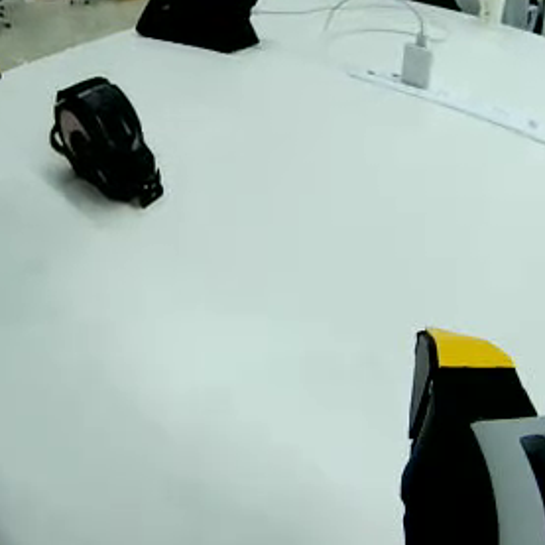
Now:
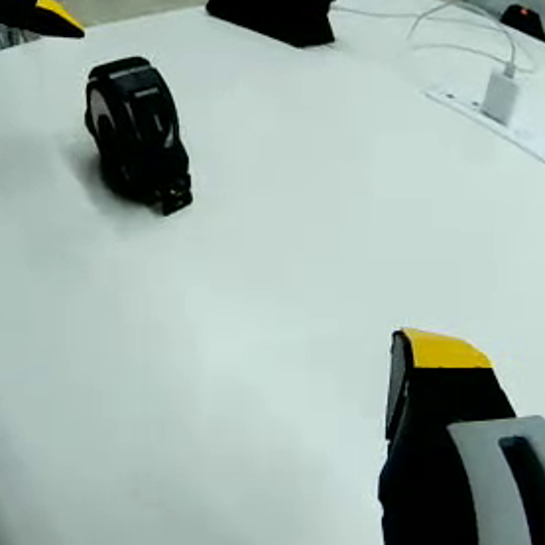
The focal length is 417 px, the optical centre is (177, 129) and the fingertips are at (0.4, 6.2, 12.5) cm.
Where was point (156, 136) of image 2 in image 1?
[125, 141]
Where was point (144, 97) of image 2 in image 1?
[110, 109]
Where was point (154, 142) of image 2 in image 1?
[124, 146]
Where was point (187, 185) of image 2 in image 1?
[157, 179]
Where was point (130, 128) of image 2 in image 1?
[103, 138]
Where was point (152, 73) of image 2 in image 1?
[112, 89]
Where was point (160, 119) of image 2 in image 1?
[128, 125]
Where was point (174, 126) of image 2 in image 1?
[138, 131]
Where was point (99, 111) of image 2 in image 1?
[71, 128]
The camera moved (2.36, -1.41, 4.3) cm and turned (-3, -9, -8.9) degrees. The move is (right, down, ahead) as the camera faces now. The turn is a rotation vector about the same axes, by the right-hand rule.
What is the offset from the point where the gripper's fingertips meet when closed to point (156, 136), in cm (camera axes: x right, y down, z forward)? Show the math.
Same point in image 1: (125, 141)
Lens distortion: small
Without the rotation = (125, 141) rotated by (3, 9, 8.9) degrees = (191, 116)
Disparity in x = 191 − 156 = 35 px
Pixels from centre = 191 − 177 = 14 px
Depth = (focal length × move right − pixels from centre × move ahead) / disparity = (417 × 2.36 − 14 × 4.3) / 35 = (984.12 − 60.2) / 35 = 923.92 / 35 = 26.4 cm
Right of the camera = (x − centre x) × depth / focal length = (156 − 177) × 26.4 / 417 = -1.3 cm
Down from the camera = (y − centre y) × depth / focal length = (136 − 129) × 26.4 / 417 = 0.4 cm
Offset = (right, down, depth) − fingertips = (-1.3, 0.4, 26.4) − (0.4, 6.2, 12.5) = (-1.7, -5.8, 13.9) cm
Between the fingers? no
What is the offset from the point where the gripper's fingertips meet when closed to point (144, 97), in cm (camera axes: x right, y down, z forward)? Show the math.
Same point in image 1: (110, 109)
Lens distortion: small
Without the rotation = (110, 109) rotated by (3, 9, 8.9) degrees = (181, 82)
Disparity in x = 181 − 144 = 37 px
Pixels from centre = 181 − 177 = 4 px
Depth = (focal length × move right − pixels from centre × move ahead) / disparity = (417 × 2.36 − 4 × 4.3) / 37 = (984.12 − 17.2) / 37 = 966.92 / 37 = 26.1 cm
Right of the camera = (x − centre x) × depth / focal length = (144 − 177) × 26.1 / 417 = -2.1 cm
Down from the camera = (y − centre y) × depth / focal length = (97 − 129) × 26.1 / 417 = -2.0 cm
Offset = (right, down, depth) − fingertips = (-2.1, -2.0, 26.1) − (0.4, 6.2, 12.5) = (-2.5, -8.2, 13.6) cm
Between the fingers? no
